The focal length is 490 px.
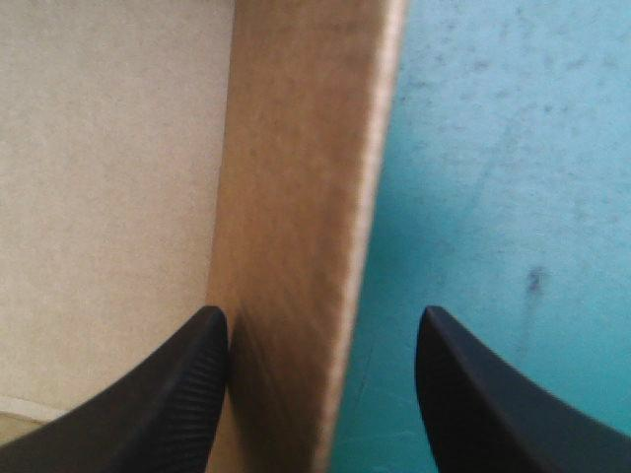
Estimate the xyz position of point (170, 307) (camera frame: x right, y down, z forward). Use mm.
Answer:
(-55, 36, 185)

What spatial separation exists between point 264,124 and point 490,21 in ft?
0.292

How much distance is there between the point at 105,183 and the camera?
17.9 centimetres

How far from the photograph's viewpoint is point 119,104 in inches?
6.81

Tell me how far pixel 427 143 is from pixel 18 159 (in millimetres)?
147

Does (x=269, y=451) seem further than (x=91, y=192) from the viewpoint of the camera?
No

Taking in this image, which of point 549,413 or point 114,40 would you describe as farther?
point 114,40

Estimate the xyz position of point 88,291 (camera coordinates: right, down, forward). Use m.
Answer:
(-0.086, 0.030, 0.187)

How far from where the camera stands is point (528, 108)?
0.161 meters

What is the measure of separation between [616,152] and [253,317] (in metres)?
0.131

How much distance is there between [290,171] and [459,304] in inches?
4.09

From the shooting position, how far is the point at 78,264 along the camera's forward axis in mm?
185

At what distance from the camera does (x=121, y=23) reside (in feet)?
0.551

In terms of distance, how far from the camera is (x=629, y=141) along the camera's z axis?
160mm

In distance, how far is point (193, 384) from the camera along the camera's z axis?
0.093 meters

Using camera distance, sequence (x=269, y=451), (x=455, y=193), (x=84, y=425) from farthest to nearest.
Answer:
(x=455, y=193) → (x=269, y=451) → (x=84, y=425)

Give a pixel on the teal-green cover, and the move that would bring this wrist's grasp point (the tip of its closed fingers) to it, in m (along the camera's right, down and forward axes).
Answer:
[492, 196], offset (0.060, -0.038, 0.045)

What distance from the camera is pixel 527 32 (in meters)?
0.157
